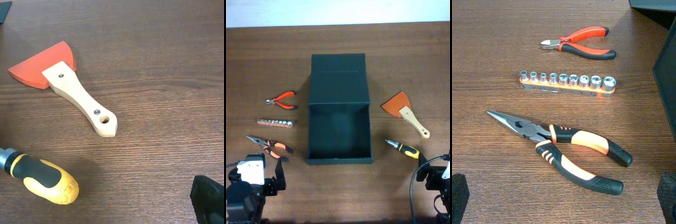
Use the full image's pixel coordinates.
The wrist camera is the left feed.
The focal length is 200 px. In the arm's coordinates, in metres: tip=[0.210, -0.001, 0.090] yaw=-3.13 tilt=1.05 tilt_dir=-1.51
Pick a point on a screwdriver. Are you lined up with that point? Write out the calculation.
Screwdriver: at (41, 174)
Spot straight below the gripper: (104, 218)
Gap right in the image ~ -0.052 m
Gap up in the image ~ 0.030 m
Image right, in the arm's axes = (cos(yaw), sin(yaw)) = (cos(-3.13), sin(-3.13)) = (-1.000, -0.012)
Image up, in the arm's axes = (-sin(yaw), cos(yaw)) = (0.012, -1.000)
Move = gap right * image right + gap up * image up = -0.052 * (-1.000, -0.012) + 0.030 * (0.012, -1.000) = (0.052, -0.029) m
New position = tip + move = (0.210, -0.001) + (0.052, -0.029) = (0.262, -0.030) m
Length of the move = sqrt(0.052**2 + (-0.029)**2) = 0.060 m
Lined up (within 0.02 m)? 0.060 >= 0.02, so no
